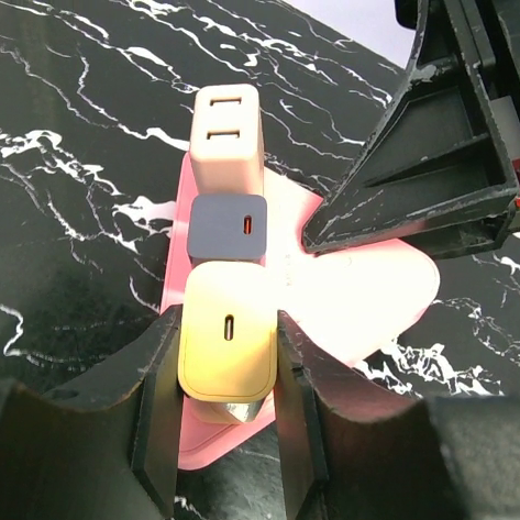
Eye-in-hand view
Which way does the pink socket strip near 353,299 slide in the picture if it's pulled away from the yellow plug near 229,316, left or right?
Right
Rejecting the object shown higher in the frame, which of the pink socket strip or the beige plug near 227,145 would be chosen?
The pink socket strip
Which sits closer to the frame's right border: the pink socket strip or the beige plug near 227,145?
The pink socket strip
